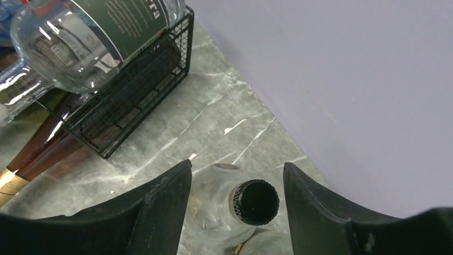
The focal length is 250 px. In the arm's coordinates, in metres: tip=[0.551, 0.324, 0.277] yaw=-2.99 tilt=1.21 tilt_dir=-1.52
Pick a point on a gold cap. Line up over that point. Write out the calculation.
Gold cap: pixel (12, 182)
Where the gripper would land: (213, 187)
Gap right in the picture ≈ -0.224 m
Gap up in the picture ≈ 0.010 m
Picture right, in the arm's axes = (cos(yaw), sin(yaw)) = (cos(-2.99), sin(-2.99)) = (-0.989, -0.151)
Picture up, in the arm's axes = (-sin(yaw), cos(yaw)) = (0.151, -0.989)
Move = gap right × picture right + gap up × picture up = -0.224 × (-0.989, -0.151) + 0.010 × (0.151, -0.989) = (0.223, 0.024) m
Goal = tip + move = (0.551, 0.324) + (0.223, 0.024) = (0.774, 0.348) m
Distance to move = √(0.223² + 0.024²) = 0.224 m
Lined up before the move (within 0.02 m)? 0.224 ≥ 0.02, so no
